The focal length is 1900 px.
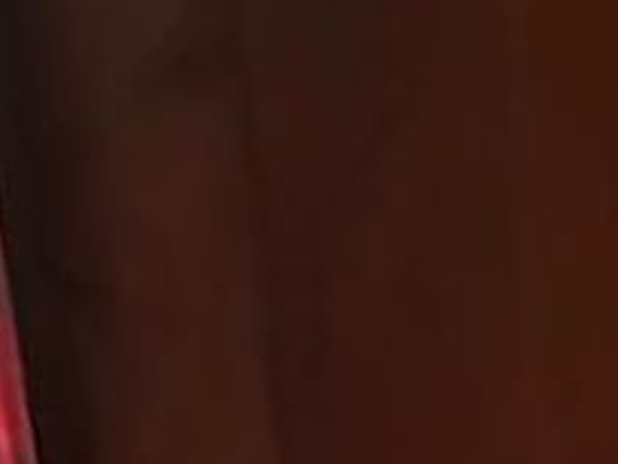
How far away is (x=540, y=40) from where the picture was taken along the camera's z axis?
4.657 ft

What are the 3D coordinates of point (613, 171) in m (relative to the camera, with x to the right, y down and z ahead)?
(0.244, -0.048, 1.516)

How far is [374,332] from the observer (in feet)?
4.752

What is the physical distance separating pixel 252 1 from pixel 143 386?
27.6 cm

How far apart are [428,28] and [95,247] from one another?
0.282 meters

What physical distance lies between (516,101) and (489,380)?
24.5 centimetres

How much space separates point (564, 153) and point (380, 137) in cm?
17.6

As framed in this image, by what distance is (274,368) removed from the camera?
140.8 cm

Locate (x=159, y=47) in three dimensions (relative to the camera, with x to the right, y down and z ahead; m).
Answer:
(-0.104, -0.129, 1.345)

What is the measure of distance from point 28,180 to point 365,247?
25.6 centimetres

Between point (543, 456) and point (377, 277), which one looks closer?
point (377, 277)

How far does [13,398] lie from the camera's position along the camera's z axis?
4.363 feet

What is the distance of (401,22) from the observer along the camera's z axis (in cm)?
135.9

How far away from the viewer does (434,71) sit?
138.4 centimetres

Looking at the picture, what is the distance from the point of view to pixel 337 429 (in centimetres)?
147.1

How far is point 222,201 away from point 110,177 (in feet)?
0.274

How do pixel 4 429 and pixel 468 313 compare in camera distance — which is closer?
pixel 4 429

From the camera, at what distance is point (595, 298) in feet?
5.123

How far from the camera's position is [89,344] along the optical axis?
52.43 inches

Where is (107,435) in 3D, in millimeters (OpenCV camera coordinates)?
(-137, 139, 1337)
